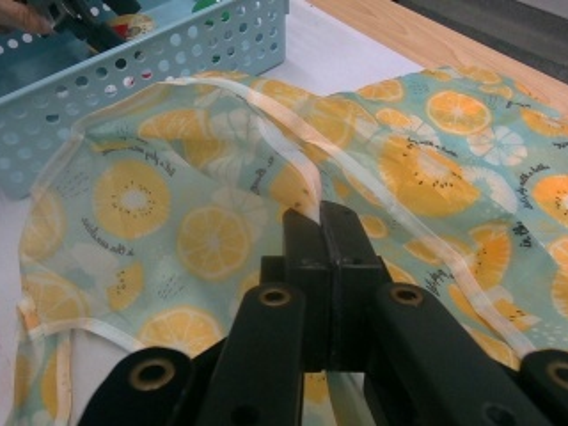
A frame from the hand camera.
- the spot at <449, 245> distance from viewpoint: 22.2 cm
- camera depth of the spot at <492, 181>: 27.0 cm
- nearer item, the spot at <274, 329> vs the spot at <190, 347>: the spot at <274, 329>
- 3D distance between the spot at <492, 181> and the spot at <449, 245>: 8.1 cm
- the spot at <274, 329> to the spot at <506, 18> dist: 179.2 cm
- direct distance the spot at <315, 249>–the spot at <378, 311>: 2.4 cm
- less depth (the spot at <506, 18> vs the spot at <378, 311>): the spot at <378, 311>
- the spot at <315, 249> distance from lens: 9.1 cm
